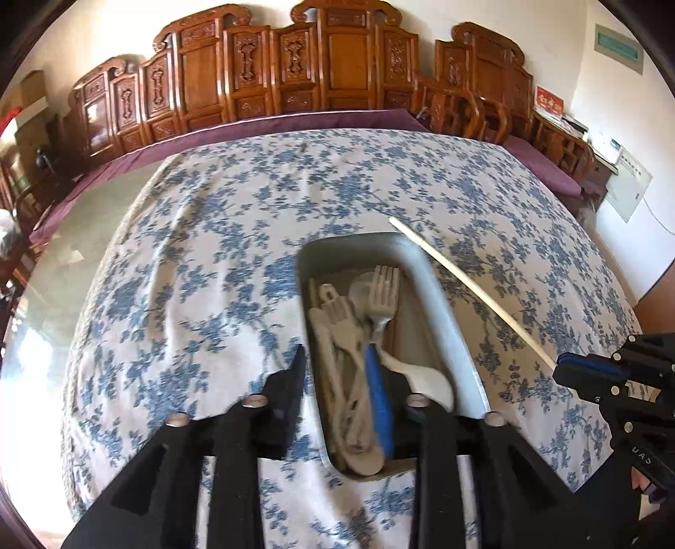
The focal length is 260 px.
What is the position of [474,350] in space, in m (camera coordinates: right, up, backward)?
(0.143, -0.066, -0.238)

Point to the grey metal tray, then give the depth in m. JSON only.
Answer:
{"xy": [447, 338], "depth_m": 0.210}

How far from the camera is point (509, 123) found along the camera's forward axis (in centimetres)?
61.3

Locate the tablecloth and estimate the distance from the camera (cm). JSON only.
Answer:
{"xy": [203, 262], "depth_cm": 30.2}

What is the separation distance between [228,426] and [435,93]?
47.87 inches

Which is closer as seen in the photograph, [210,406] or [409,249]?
[210,406]

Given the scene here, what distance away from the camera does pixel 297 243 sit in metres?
0.32

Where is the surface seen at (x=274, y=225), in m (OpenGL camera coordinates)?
(-0.086, 0.084, -0.342)

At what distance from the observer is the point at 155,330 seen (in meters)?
0.24

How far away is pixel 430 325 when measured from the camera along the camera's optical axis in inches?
9.65

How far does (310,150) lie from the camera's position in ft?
1.60

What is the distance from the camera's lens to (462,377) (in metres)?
0.19

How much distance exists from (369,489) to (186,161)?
2.227 ft

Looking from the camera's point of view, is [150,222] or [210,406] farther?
[150,222]

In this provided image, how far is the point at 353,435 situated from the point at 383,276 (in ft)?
0.51

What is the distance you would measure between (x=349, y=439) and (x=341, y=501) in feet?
0.19

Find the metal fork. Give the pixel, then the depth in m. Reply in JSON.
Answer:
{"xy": [383, 295], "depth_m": 0.257}

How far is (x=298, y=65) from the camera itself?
2.820 feet

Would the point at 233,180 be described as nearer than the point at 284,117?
Yes

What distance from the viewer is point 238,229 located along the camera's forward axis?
337 millimetres
